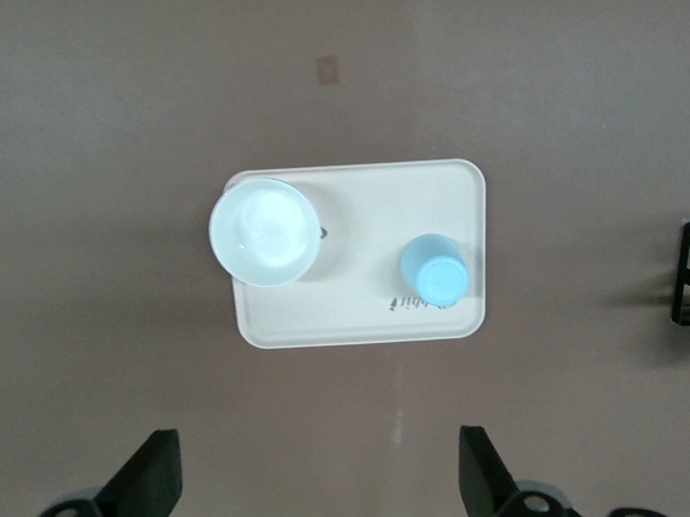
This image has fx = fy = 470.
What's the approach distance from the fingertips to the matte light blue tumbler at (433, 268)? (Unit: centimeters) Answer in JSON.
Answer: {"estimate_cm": 32.8}
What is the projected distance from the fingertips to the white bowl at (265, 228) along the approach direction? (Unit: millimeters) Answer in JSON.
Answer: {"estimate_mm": 389}
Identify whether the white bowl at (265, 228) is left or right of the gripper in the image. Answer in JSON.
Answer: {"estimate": "left"}
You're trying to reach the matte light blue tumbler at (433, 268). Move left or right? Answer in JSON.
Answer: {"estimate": "right"}
